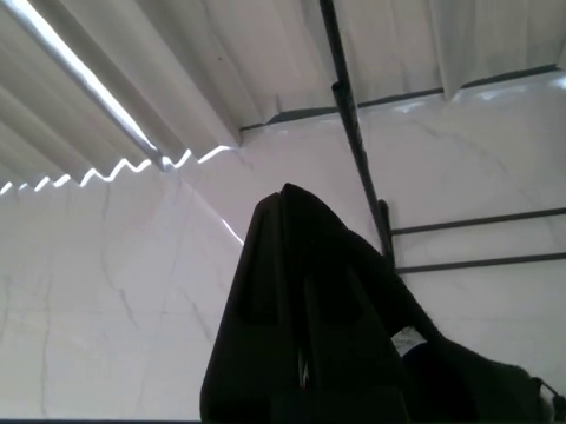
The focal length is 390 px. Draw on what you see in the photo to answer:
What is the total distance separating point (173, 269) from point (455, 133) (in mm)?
1219

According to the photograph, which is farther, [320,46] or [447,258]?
[320,46]

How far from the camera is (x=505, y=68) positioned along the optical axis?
1.49 meters

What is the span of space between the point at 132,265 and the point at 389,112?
127.8 centimetres

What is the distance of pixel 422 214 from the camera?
1.35 metres

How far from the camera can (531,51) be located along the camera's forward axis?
4.686ft

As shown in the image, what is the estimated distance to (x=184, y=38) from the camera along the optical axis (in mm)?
1438

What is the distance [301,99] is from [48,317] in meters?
1.50

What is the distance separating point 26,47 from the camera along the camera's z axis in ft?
4.43

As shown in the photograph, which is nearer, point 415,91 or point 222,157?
point 415,91

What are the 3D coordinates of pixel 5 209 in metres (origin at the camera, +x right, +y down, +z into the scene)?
(-1.670, -0.018, 2.142)

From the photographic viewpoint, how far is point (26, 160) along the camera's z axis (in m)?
1.99

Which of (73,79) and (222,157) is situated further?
(222,157)

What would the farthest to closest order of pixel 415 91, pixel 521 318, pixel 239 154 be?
pixel 239 154
pixel 415 91
pixel 521 318

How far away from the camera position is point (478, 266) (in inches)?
47.46

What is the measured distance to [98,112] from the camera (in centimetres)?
161.5

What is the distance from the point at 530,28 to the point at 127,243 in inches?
69.87

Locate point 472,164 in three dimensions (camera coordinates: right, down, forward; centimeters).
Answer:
(65.6, -16.7, 138.8)

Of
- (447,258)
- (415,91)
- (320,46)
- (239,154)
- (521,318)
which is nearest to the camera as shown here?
(521,318)

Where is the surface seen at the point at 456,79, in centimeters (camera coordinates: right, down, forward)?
(65.9, -50.7, 151.3)

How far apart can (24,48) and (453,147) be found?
5.402 feet

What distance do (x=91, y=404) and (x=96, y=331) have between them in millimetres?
281

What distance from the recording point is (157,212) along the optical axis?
174.7cm
